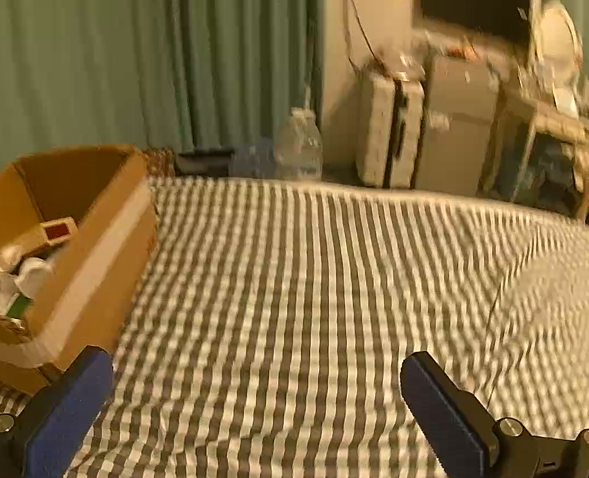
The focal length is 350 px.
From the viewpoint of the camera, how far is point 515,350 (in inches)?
13.14

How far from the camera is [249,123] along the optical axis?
209.5 centimetres

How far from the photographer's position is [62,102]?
0.941 m

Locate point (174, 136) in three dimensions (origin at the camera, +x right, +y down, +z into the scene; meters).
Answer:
(-0.743, -0.652, 2.023)

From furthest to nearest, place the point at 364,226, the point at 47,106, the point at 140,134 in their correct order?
the point at 140,134
the point at 47,106
the point at 364,226

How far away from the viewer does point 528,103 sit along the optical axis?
56.61 inches

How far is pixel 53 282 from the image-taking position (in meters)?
0.211

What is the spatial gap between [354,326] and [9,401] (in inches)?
15.42

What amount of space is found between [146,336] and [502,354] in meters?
0.405

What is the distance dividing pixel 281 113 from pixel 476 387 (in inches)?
77.84

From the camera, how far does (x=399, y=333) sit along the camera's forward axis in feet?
1.189

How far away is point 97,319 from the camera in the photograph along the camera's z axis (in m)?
0.280

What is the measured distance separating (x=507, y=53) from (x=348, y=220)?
1944 mm

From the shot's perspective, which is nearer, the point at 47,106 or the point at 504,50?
the point at 47,106

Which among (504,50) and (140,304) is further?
(504,50)

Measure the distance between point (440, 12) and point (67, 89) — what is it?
186.3 cm

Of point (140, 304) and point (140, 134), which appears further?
point (140, 134)

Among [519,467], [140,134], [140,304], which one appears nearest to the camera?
[519,467]

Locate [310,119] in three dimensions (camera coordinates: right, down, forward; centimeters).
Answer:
(8.3, -56.2, 157.3)

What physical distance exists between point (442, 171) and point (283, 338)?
5.347ft

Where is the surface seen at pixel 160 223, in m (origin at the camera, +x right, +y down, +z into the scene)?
(-0.201, -0.025, 0.495)

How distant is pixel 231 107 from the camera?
6.677ft

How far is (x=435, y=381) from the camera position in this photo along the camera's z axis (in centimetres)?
8.7
